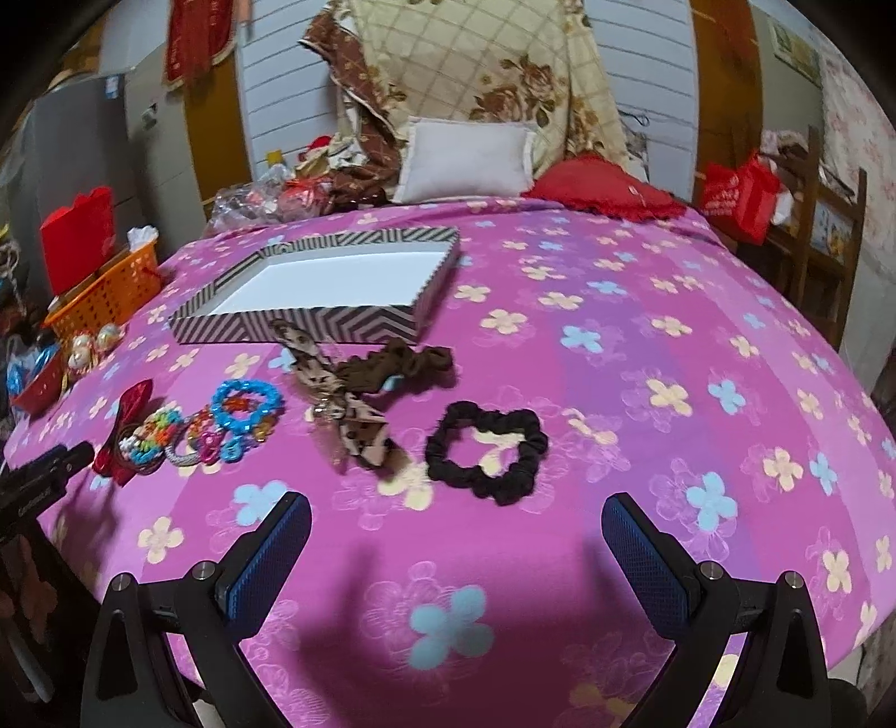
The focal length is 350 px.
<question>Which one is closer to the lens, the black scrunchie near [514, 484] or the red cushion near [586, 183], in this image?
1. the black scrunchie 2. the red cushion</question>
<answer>1</answer>
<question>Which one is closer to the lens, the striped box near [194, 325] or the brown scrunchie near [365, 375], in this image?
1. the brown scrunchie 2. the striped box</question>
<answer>1</answer>
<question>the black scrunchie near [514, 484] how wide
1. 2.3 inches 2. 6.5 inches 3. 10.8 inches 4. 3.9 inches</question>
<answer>1</answer>
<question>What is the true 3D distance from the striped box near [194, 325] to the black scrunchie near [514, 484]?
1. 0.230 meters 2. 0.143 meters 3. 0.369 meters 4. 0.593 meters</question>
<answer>3</answer>
